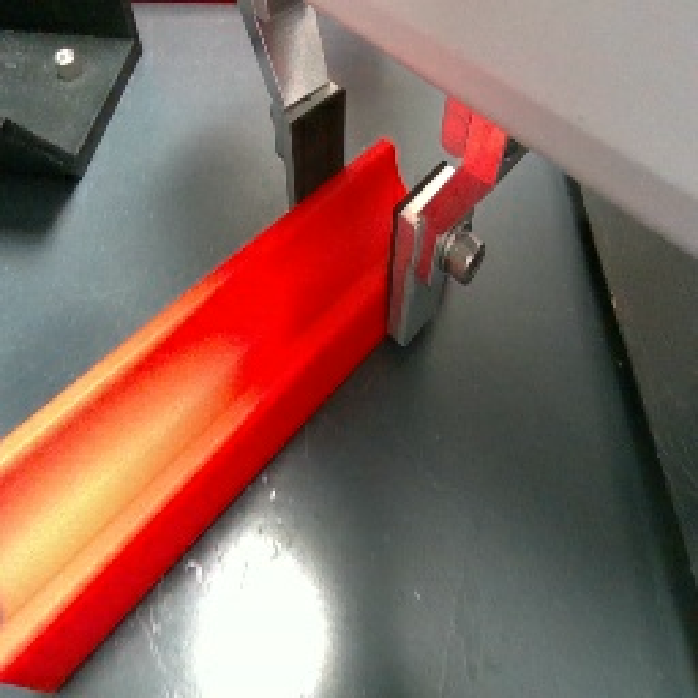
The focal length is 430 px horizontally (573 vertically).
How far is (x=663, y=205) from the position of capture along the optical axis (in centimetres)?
5.5

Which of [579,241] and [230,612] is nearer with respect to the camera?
[230,612]

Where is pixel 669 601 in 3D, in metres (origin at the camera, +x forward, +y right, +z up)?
(0.109, 0.085, -0.049)

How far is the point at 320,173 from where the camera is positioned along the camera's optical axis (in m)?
0.157

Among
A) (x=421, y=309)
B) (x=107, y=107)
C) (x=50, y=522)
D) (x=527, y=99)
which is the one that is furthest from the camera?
(x=107, y=107)

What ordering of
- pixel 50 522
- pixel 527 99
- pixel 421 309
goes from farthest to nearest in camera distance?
pixel 421 309
pixel 50 522
pixel 527 99

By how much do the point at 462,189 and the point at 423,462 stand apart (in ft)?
0.201

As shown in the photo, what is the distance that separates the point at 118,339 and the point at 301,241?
6.6 centimetres

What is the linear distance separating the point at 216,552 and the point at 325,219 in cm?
8.9

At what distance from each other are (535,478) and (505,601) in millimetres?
29

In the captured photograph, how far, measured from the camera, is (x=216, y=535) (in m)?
0.115

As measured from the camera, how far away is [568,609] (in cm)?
10.8

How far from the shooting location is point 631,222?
147 mm

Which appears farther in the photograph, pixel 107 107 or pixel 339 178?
pixel 107 107

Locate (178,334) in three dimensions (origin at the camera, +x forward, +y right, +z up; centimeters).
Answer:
(12.1, -4.6, 0.3)

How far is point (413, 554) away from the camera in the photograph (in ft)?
0.372

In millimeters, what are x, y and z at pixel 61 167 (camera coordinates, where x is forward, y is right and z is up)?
(165, -110, 53)

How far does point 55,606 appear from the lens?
0.325 feet

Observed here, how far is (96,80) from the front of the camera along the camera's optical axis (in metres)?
0.196

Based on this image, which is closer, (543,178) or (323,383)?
(323,383)

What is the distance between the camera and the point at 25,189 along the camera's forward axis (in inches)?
6.77

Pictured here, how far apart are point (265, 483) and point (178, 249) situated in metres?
0.080

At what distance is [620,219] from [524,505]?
89mm
